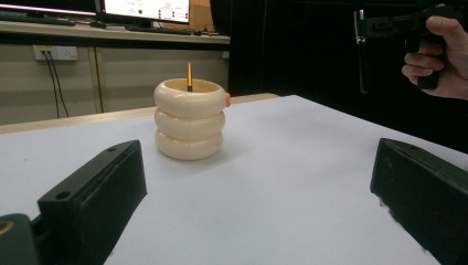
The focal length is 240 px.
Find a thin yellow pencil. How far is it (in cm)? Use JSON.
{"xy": [189, 75], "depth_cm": 36.5}
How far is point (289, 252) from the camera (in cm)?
22.1
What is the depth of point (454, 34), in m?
0.307
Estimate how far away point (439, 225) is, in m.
0.067
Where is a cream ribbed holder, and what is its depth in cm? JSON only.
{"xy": [189, 120], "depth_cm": 31.4}
